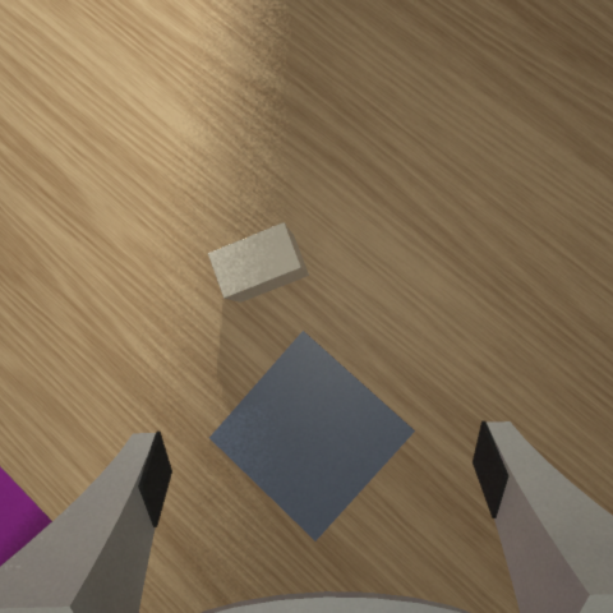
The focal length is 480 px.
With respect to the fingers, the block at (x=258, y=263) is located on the left.
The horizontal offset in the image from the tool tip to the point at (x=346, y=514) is 2.7 cm right.
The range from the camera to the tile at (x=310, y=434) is 34.7 cm.
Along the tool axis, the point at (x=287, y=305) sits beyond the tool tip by 21.6 cm.
